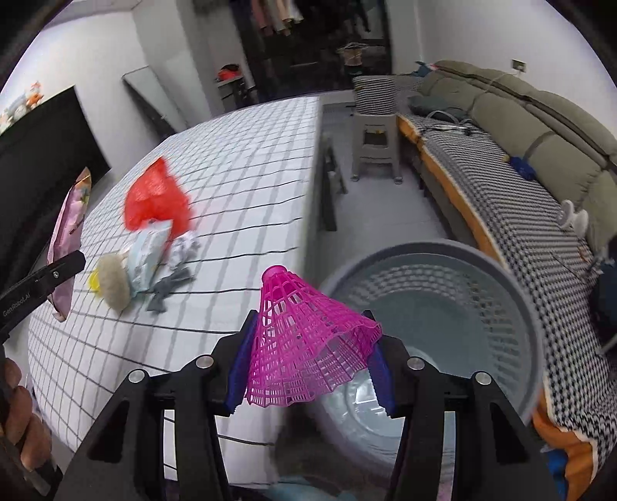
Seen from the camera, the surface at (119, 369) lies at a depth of 188 millimetres.
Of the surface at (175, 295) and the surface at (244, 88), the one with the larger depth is the surface at (244, 88).
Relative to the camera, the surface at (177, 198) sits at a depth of 280 millimetres.
